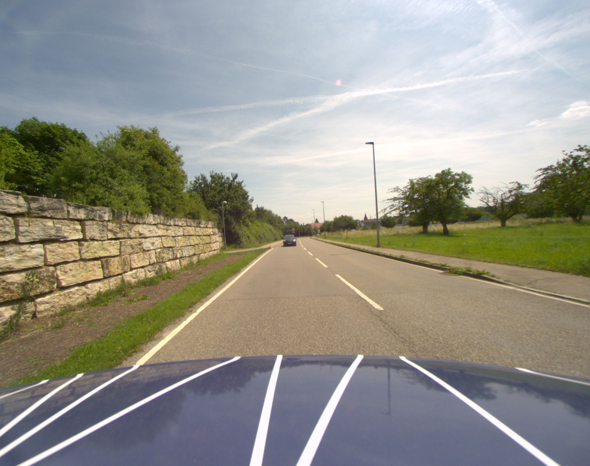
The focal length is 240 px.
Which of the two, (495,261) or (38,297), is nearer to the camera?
(38,297)

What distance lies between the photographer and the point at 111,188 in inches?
289

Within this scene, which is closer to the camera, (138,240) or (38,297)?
(38,297)

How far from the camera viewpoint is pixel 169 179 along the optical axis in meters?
11.1

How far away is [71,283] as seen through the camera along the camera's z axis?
520cm

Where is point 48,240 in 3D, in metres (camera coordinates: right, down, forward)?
(-5.31, 0.16, 4.76)

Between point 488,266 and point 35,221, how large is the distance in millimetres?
13083

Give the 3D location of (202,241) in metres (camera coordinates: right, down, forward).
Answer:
(-5.73, 0.53, 14.23)

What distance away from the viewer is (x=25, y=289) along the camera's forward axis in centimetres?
421

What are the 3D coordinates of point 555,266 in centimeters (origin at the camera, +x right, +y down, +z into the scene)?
(747, 99, 742)

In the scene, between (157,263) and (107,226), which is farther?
(157,263)

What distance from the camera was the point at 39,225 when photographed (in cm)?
474

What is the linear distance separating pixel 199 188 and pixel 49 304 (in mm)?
24317

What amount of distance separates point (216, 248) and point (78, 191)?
10.7 m

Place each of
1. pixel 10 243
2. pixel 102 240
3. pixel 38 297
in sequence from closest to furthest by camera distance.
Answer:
pixel 10 243
pixel 38 297
pixel 102 240

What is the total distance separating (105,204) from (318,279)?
286 inches

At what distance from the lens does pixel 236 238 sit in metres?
25.9

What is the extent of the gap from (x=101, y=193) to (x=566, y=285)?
12.8 m

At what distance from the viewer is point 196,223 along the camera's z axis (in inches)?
544

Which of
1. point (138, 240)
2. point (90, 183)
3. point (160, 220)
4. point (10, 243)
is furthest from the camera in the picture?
point (160, 220)

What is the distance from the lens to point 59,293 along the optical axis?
193 inches

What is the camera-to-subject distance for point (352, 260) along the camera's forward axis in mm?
14006

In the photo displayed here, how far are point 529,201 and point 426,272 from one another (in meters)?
37.4
